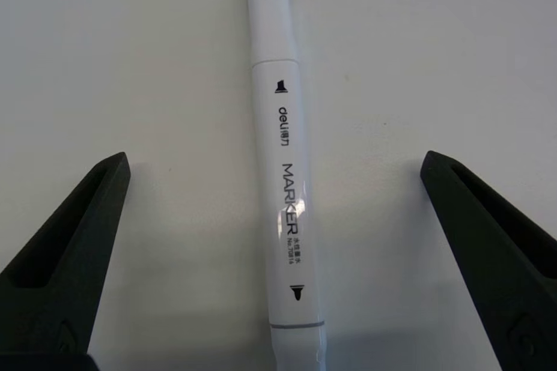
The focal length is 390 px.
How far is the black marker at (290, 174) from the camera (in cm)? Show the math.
Physical size ≈ 1.6 cm
Endpoints: (261, 177), (310, 173)
Apparent size = sqrt((310 - 261)^2 + (177 - 173)^2) = 49 px
Distance = focal length * physical size / apparent size = 390 * 1.6 / 49 = 12.7 cm
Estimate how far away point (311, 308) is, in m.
0.114
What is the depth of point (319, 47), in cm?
14.9
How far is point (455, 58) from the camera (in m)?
0.144
